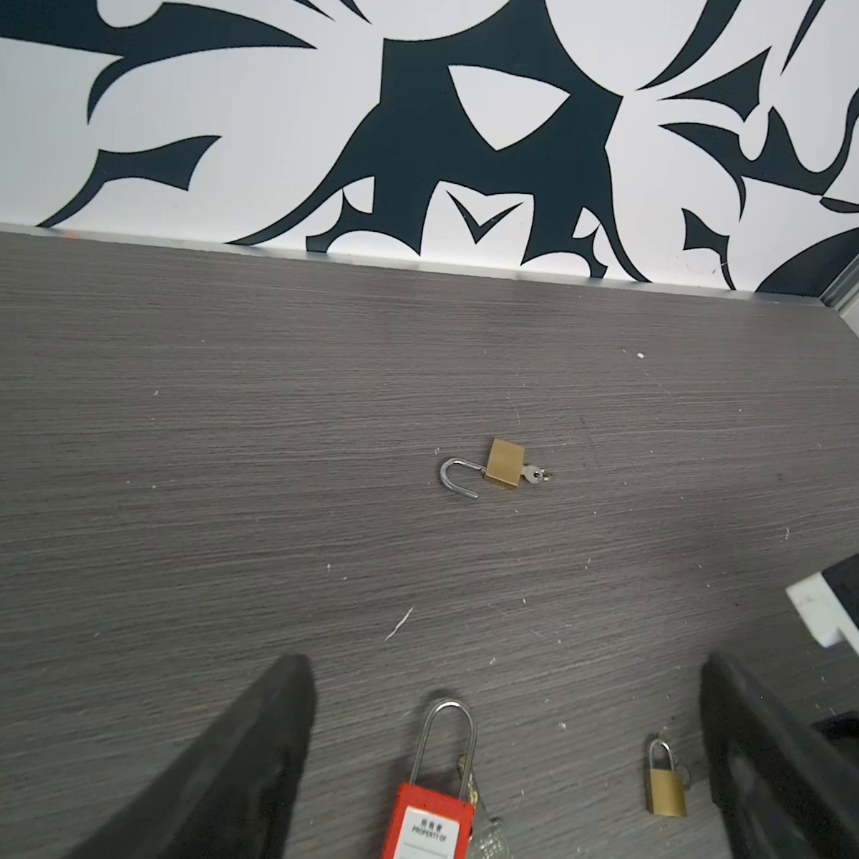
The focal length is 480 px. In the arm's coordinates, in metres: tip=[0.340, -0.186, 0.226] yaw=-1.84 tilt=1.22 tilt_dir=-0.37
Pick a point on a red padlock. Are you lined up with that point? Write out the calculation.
Red padlock: pixel (433, 821)
Where the gripper would land, going straight down: (384, 809)
Error right in the picture ~ 0.022 m
Error up in the picture ~ -0.005 m
Picture right, in the arm's axes = (cos(yaw), sin(yaw)) = (cos(-1.84), sin(-1.84)) = (-0.266, -0.964)
Picture up, in the arm's axes = (-sin(yaw), cos(yaw)) = (0.964, -0.266)
Move = error right * picture right + error up * picture up = 0.022 * (-0.266, -0.964) + (-0.005) * (0.964, -0.266) = (-0.011, -0.020) m
Target = tip + move = (0.340, -0.186) + (-0.011, -0.020) = (0.329, -0.206) m
Distance to move = sqrt((-0.011)**2 + (-0.020)**2) = 0.023 m
Lined up (within 0.02 m)? 0.023 >= 0.02, so no
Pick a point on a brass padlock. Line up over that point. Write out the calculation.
Brass padlock: pixel (662, 779)
Where the gripper would land, going straight down: (384, 809)
Error right in the picture ~ 0.156 m
Error up in the picture ~ 0.014 m
Picture right, in the arm's axes = (cos(yaw), sin(yaw)) = (cos(-1.84), sin(-1.84)) = (-0.266, -0.964)
Picture up, in the arm's axes = (-sin(yaw), cos(yaw)) = (0.964, -0.266)
Move = error right * picture right + error up * picture up = 0.156 * (-0.266, -0.964) + 0.014 * (0.964, -0.266) = (-0.028, -0.154) m
Target = tip + move = (0.340, -0.186) + (-0.028, -0.154) = (0.312, -0.340) m
Distance to move = sqrt((-0.028)**2 + (-0.154)**2) = 0.157 m
Lined up before the move (within 0.02 m)? 0.157 >= 0.02, so no
